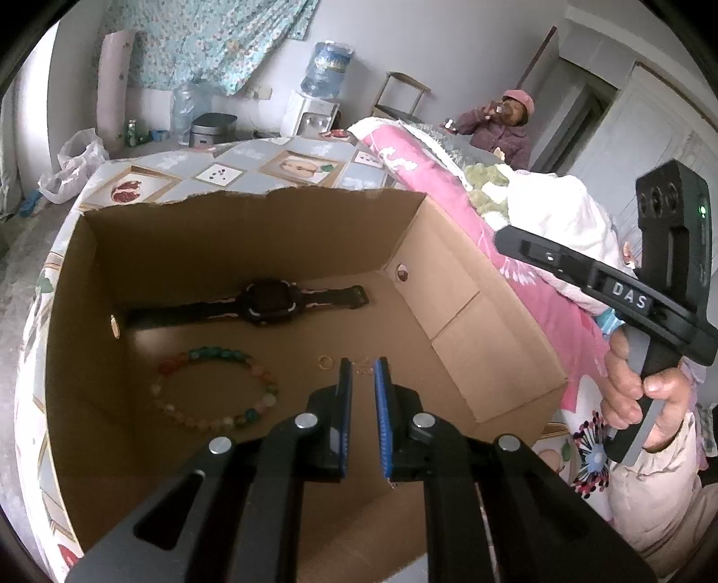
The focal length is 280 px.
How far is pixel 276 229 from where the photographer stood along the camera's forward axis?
0.206 metres

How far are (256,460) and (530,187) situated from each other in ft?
2.142

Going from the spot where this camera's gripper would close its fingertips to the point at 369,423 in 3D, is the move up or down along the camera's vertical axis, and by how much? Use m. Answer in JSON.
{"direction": "down", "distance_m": 0.065}

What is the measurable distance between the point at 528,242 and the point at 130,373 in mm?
298

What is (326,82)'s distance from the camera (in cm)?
128.1

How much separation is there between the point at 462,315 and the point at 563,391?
12.0 centimetres

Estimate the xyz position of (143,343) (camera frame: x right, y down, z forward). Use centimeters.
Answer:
(-17.7, 3.4, 17.4)

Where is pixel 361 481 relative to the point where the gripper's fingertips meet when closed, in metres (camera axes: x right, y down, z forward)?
(0.001, 0.102, 0.049)

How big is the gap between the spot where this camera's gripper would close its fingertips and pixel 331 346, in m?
0.117

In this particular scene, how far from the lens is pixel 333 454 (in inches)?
2.69

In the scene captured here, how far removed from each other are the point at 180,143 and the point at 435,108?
1955mm

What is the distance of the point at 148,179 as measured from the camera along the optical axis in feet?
0.955

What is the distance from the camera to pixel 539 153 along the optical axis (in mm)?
2655

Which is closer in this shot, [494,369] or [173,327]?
[173,327]

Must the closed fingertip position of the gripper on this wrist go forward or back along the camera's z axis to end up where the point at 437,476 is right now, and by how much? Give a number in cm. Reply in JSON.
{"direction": "back", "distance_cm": 7.5}

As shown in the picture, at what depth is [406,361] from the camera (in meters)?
0.264

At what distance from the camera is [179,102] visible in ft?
3.273

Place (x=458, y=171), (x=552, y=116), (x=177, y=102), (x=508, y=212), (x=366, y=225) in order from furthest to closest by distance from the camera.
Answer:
(x=552, y=116), (x=177, y=102), (x=458, y=171), (x=508, y=212), (x=366, y=225)

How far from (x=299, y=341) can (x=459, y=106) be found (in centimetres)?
259.2

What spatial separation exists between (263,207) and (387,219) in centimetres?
12.4

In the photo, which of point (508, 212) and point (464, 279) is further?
point (508, 212)

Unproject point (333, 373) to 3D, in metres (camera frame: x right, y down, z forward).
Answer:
(-0.022, 0.061, 0.229)

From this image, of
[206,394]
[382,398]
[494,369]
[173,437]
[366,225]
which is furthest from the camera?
[366,225]

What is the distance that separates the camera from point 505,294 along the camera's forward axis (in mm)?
207

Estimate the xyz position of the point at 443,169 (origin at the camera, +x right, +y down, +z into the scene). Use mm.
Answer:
(203, -322, 590)

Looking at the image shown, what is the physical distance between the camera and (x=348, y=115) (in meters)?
1.687

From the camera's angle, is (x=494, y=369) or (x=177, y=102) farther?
(x=177, y=102)
